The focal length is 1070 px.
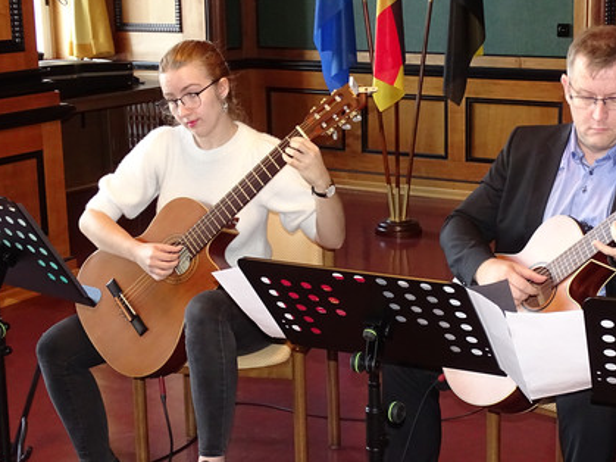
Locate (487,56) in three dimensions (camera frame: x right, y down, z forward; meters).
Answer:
(1.10, -1.07, 6.52)

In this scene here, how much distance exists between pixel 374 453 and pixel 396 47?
11.9 ft

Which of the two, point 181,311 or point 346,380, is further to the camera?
point 346,380

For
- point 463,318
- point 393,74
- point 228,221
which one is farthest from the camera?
point 393,74

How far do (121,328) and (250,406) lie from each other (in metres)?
0.90

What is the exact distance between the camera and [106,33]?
6.99 metres

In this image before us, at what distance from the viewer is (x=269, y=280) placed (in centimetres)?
210

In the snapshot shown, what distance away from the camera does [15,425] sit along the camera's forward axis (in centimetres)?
357

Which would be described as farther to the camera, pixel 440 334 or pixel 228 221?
pixel 228 221

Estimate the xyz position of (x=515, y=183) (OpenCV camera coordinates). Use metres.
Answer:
(0.52, -0.12, 2.65)

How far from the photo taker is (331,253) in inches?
117

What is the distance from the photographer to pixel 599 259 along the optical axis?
2267mm

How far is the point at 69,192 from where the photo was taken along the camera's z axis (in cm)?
692

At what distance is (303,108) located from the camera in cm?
731

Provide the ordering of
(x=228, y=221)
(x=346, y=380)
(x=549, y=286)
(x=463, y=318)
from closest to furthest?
(x=463, y=318) < (x=549, y=286) < (x=228, y=221) < (x=346, y=380)

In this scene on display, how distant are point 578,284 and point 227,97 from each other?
1.13 m

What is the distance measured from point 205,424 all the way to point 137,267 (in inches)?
17.9

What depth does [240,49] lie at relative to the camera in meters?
7.38

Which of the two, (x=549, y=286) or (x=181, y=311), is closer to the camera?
(x=549, y=286)

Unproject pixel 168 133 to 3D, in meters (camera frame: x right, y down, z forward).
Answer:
(-0.39, -0.27, 3.01)

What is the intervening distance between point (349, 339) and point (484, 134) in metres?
4.70

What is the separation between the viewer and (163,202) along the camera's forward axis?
2953mm

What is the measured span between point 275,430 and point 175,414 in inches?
14.1
